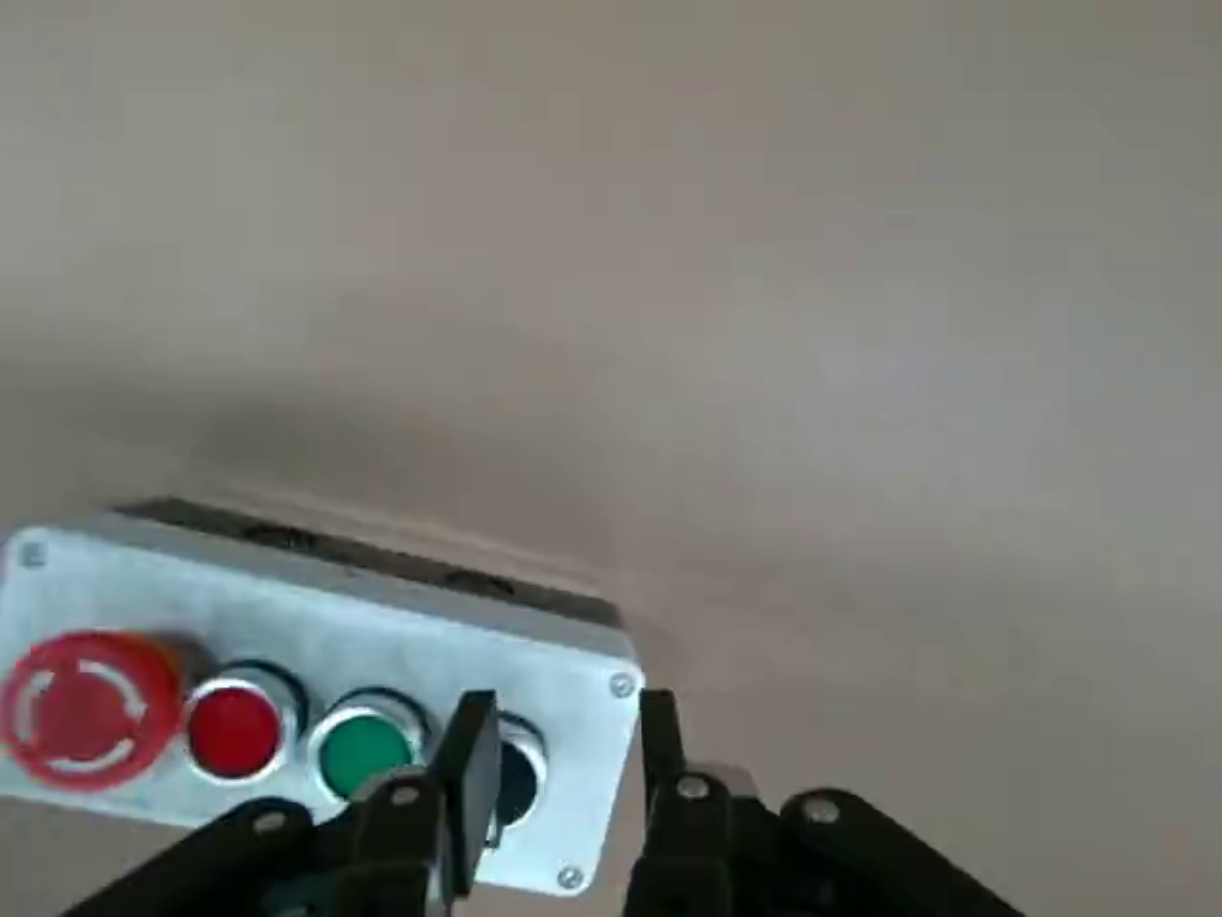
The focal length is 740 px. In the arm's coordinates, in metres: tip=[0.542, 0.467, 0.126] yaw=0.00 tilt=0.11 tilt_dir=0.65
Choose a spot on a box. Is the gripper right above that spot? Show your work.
Box: pixel (442, 671)
Going straight down, the gripper lands at: (568, 655)
Gap right in the image: about -0.033 m
Gap up in the image: about -0.003 m
Image right, in the arm's axes = (cos(yaw), sin(yaw)) = (cos(0.00), sin(0.00)) = (1.000, 0.000)
Image up, in the arm's axes = (-sin(yaw), cos(yaw)) = (0.000, 1.000)
Move = gap right * image right + gap up * image up = -0.033 * (1.000, 0.000) + (-0.003) * (0.000, 1.000) = (-0.033, -0.003) m
Target = tip + move = (0.542, 0.467) + (-0.033, -0.003) = (0.509, 0.464) m
Distance to move = sqrt((-0.033)^2 + (-0.003)^2) = 0.033 m
Lined up (within 0.02 m)? 0.033 >= 0.02, so no
